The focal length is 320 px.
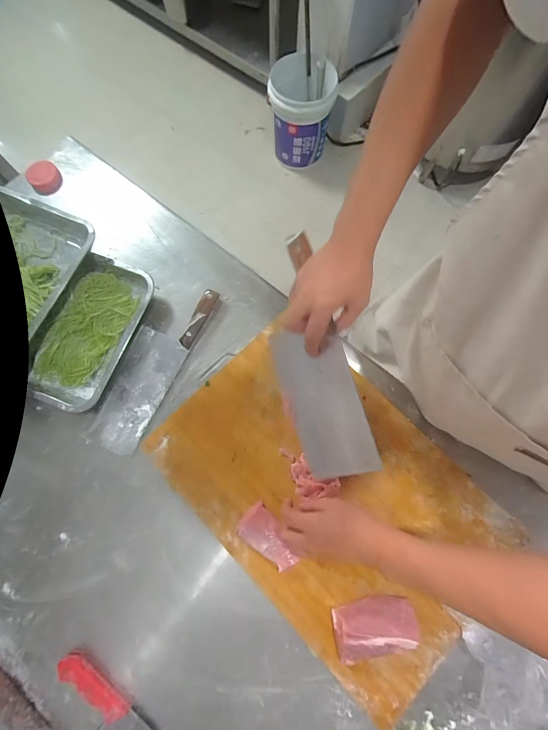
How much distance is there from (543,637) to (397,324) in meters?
0.432

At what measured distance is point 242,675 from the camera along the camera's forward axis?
19.77 inches

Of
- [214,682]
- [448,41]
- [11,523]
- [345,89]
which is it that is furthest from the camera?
[345,89]

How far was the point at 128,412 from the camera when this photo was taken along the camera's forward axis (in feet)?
1.949

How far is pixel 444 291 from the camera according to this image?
0.344 m

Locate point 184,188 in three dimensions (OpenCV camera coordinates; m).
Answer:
(-0.444, -0.875, 1.570)

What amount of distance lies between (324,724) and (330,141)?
215.3cm

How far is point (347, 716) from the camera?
1.595 feet

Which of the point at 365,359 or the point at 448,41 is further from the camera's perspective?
the point at 365,359

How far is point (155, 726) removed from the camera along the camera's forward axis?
1.591ft

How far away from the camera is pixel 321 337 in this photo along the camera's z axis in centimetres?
43.7

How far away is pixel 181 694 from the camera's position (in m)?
0.490

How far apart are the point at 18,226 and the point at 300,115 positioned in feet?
4.353

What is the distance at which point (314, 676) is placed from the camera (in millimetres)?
504

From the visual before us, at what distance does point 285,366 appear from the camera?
0.489 meters

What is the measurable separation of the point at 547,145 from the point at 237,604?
685 mm

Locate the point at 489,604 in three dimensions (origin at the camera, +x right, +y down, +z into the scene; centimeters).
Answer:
(21.5, 23.9, 31.6)

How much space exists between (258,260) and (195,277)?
105.6 centimetres

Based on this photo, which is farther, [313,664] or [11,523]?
[11,523]

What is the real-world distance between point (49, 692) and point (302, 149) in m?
2.053

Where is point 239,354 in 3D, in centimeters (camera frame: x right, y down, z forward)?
(-6.4, -1.9, 59.6)

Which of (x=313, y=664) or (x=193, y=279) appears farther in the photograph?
(x=193, y=279)

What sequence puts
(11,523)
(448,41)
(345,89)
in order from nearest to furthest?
(448,41), (11,523), (345,89)
